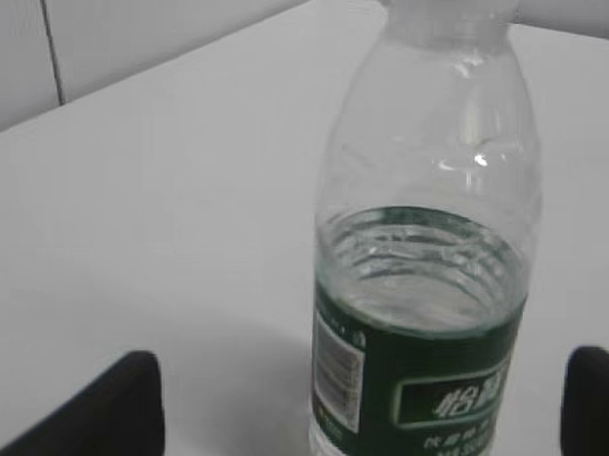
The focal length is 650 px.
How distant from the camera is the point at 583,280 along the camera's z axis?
12.14 inches

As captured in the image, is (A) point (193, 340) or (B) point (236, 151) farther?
(B) point (236, 151)

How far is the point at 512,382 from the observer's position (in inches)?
10.07

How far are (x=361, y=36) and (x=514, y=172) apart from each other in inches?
10.42

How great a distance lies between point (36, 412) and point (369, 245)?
151mm

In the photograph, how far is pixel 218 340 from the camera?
10.77 inches

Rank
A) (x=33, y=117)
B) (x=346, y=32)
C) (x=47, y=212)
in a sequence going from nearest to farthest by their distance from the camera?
(x=47, y=212)
(x=33, y=117)
(x=346, y=32)

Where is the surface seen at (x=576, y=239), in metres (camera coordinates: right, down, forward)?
(0.144, 0.006, 0.338)

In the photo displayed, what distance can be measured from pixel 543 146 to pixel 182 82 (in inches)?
10.62

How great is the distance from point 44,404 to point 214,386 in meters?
0.060

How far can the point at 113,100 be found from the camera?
1.536 feet

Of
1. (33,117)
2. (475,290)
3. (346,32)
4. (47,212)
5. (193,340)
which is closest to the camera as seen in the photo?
(475,290)

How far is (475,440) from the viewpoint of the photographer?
184mm

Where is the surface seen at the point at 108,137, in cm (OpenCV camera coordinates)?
(-12.4, -5.8, 42.2)

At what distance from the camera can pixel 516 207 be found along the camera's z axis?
37.1 cm

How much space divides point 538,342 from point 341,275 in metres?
0.145

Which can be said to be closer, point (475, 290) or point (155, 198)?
point (475, 290)

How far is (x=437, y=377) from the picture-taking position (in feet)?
0.544

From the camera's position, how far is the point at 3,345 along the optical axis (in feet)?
0.889

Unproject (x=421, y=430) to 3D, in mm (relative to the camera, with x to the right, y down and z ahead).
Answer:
(31, 54, 175)

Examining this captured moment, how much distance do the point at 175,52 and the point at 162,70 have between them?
0.051m

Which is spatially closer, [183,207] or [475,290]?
[475,290]

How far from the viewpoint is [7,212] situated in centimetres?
34.7
